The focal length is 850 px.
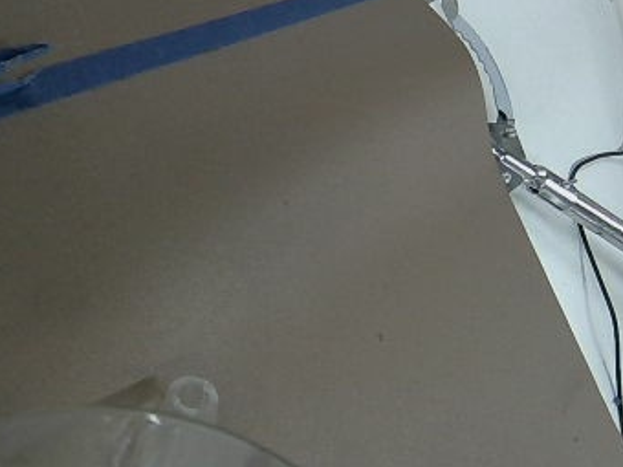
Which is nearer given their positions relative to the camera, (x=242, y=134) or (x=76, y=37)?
(x=76, y=37)

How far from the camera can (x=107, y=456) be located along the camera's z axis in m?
0.150

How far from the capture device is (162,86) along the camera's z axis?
0.268 metres

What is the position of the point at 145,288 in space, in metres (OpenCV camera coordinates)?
(-0.048, 0.016, 0.246)

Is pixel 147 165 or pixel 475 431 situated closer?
pixel 147 165

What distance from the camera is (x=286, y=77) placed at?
0.307 metres

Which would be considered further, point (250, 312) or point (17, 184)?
point (250, 312)

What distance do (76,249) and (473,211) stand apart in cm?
18.6

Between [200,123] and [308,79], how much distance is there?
2.24 inches

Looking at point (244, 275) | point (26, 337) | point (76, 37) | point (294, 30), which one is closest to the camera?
point (26, 337)

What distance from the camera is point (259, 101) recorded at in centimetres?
29.5

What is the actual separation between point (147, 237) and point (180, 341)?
0.106ft

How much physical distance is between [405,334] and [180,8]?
0.141m

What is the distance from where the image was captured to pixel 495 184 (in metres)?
0.379

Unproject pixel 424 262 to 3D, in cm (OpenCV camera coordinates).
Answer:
(4.4, 1.1, 33.3)

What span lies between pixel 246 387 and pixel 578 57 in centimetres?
53.0

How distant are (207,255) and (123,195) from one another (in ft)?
0.107

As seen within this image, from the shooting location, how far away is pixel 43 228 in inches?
9.01

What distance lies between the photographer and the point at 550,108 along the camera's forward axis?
644 mm

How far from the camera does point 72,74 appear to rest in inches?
9.72

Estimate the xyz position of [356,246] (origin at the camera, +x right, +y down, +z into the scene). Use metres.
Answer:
(0.016, 0.005, 0.309)

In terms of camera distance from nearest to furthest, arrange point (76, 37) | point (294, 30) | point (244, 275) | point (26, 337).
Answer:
point (26, 337), point (76, 37), point (244, 275), point (294, 30)

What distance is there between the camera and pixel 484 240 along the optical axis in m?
0.363
